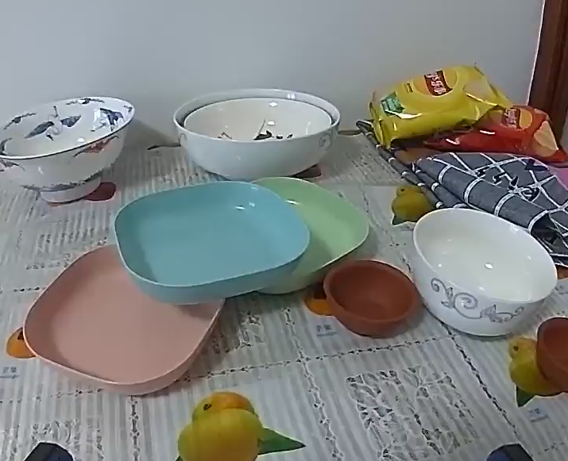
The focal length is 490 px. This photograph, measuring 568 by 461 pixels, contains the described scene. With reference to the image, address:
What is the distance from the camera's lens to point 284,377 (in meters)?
0.329

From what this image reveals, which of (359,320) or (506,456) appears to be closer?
(506,456)

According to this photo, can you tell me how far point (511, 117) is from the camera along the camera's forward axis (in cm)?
64.3

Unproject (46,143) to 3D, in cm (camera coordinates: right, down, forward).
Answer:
(-30.7, -12.4, 58.2)

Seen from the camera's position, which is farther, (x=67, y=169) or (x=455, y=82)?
(x=455, y=82)

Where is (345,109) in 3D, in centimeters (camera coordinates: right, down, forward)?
(9.2, -18.6, 72.9)

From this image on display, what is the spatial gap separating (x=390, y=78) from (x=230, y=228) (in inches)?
17.40

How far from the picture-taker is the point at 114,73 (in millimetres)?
612

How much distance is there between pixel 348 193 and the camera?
21.54 inches

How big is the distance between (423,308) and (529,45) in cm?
61.8

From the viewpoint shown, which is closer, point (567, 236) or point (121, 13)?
point (567, 236)

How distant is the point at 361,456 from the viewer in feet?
0.905

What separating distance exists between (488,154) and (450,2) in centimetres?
28.7

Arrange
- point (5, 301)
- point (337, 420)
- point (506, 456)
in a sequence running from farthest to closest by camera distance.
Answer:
point (5, 301), point (337, 420), point (506, 456)

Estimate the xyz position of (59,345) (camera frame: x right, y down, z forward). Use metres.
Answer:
(-0.170, 0.082, 0.335)

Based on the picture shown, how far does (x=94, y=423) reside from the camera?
0.288 meters

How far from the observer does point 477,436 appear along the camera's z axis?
0.939 ft

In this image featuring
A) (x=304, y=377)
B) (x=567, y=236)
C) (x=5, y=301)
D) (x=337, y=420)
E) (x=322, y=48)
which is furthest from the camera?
(x=322, y=48)

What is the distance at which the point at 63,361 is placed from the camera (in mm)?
322

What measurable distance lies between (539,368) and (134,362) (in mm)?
311

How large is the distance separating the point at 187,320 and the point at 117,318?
58 millimetres

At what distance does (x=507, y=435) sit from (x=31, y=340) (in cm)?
34.3

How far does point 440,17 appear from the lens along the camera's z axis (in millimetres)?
689
